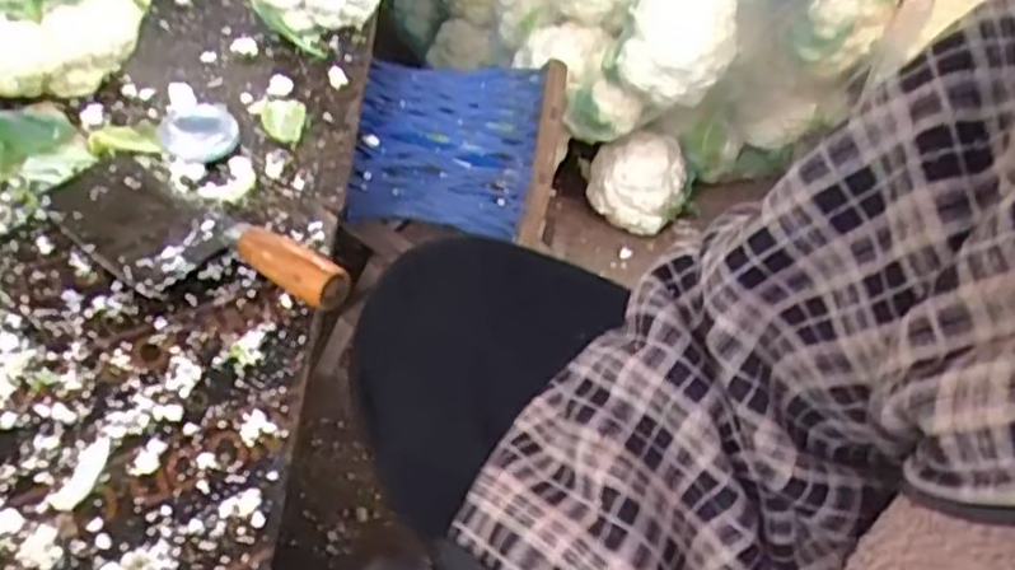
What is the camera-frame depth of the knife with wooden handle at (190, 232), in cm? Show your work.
Edge pixels: (73, 176), (331, 310)
True size across the line of sight ≈ 21.3 cm
Size in the image = √((331 − 73)² + (310 − 176)²) = 291 px
Focal length ≈ 820 px
Depth = focal length × true size ÷ size in the image = 820 × 21.3 ÷ 291 = 60.0 cm
